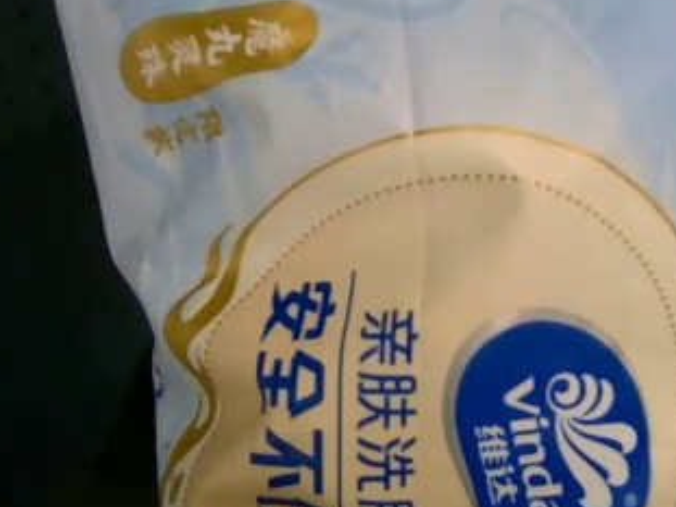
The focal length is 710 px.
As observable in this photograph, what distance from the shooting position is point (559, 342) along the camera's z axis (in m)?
0.072

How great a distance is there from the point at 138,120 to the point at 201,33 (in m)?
0.012

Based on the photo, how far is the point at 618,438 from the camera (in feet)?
0.240

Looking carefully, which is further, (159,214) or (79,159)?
(79,159)

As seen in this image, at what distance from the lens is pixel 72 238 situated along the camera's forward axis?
1.341ft

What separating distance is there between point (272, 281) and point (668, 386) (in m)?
0.043

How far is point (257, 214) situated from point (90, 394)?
1.027ft

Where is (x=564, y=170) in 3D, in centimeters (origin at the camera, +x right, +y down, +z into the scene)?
(2.2, -0.8, 7.1)

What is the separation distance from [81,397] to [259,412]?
1.015 feet

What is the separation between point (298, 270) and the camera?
0.074 m

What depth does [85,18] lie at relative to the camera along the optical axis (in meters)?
0.079

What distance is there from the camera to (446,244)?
2.84 inches

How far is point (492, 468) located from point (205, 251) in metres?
0.038

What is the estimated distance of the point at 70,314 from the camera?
0.382 metres

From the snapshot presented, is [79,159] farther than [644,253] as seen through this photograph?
Yes

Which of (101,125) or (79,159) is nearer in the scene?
(101,125)

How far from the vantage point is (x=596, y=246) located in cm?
7.2

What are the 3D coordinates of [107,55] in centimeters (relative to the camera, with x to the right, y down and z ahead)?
(-2.5, -2.1, 7.9)

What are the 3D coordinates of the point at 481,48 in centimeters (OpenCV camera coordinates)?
(1.4, -2.0, 7.0)

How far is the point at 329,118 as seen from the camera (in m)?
0.073
